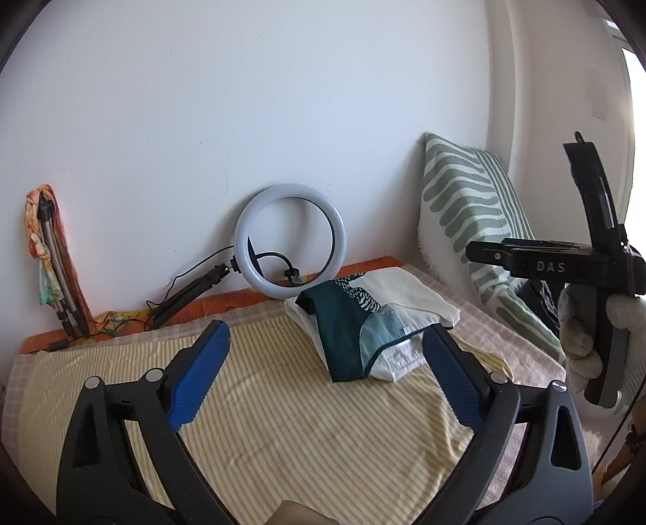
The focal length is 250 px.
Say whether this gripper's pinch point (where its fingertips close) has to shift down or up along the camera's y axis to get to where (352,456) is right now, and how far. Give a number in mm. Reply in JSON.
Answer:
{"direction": "down", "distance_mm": 218}

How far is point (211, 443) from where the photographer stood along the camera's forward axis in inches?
9.09

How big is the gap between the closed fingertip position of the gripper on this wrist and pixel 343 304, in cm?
30.6

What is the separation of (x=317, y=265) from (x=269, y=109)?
392mm

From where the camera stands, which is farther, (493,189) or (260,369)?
(493,189)

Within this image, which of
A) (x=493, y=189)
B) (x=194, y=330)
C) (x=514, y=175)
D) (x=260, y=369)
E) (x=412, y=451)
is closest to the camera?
(x=412, y=451)

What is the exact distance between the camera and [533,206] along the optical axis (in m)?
1.024

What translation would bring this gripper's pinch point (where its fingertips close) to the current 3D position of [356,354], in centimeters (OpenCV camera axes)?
(4.8, 10.8, 20.8)

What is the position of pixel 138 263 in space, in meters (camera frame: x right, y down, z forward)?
(-0.380, 0.015, 0.408)

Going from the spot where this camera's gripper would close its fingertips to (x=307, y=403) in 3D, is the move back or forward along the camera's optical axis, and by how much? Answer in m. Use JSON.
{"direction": "forward", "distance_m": 0.177}

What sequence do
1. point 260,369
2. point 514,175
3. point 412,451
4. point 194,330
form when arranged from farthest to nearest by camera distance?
1. point 514,175
2. point 194,330
3. point 260,369
4. point 412,451

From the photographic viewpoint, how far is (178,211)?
418mm

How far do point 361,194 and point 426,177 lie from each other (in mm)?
222

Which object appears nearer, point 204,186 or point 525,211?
point 204,186

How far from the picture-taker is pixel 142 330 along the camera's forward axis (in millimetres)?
393

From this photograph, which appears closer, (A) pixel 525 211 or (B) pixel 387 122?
(B) pixel 387 122

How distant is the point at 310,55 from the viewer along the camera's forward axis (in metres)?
0.402

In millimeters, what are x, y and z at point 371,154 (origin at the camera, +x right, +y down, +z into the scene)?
(124, -264, 594)

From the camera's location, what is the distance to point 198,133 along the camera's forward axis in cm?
37.6

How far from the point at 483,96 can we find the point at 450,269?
809mm

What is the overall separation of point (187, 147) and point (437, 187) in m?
0.649

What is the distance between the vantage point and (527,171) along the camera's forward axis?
3.253 feet

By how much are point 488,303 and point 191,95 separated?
83.1 centimetres

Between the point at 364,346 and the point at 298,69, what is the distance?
0.540 meters

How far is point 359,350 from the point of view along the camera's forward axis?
0.344 metres

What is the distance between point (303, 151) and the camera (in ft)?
1.649

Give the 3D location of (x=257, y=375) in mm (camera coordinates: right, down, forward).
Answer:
(-102, 184, 345)
